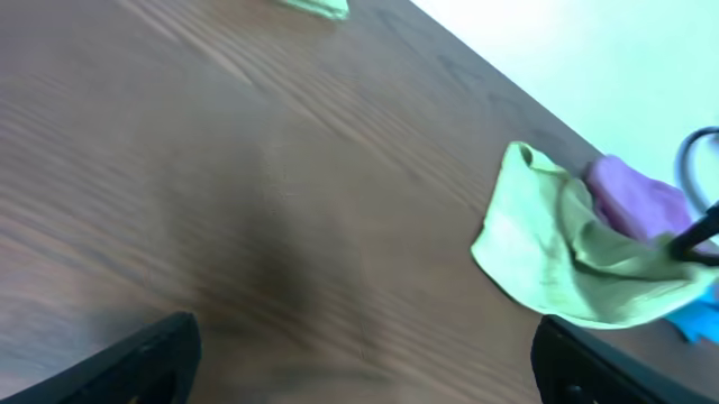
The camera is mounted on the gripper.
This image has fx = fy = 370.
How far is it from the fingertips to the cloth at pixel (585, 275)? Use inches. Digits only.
15.9

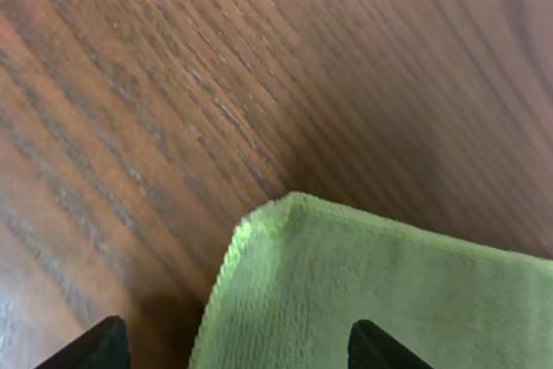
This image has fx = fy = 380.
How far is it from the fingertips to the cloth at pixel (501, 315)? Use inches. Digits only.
4.6

